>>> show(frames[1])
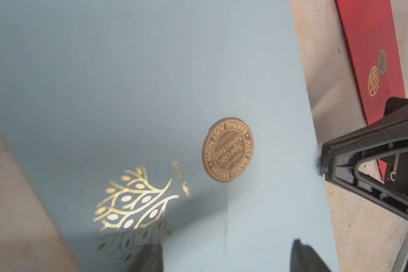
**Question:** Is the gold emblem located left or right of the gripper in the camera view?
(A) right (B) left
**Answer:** A

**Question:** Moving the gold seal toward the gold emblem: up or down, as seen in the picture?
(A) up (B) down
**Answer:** A

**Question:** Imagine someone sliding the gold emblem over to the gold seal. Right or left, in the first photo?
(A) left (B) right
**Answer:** A

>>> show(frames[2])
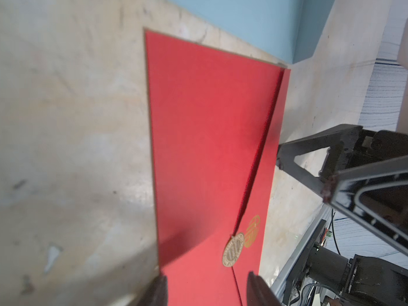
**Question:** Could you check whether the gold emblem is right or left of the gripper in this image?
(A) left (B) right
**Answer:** B

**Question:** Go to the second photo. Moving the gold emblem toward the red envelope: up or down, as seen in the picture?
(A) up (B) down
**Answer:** A

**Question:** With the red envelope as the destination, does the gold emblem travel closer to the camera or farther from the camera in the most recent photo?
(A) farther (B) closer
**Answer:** B

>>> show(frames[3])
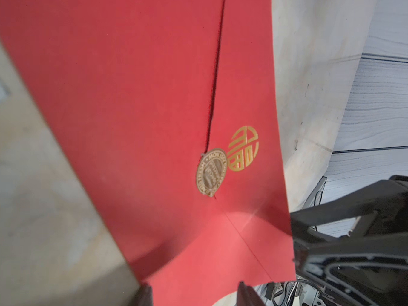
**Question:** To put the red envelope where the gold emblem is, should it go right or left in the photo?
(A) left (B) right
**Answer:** B

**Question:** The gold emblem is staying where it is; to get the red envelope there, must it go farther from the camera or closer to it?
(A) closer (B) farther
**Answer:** B

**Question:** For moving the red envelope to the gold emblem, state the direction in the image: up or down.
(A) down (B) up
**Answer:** A

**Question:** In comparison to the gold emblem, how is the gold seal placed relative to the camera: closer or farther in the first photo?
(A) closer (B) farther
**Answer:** A

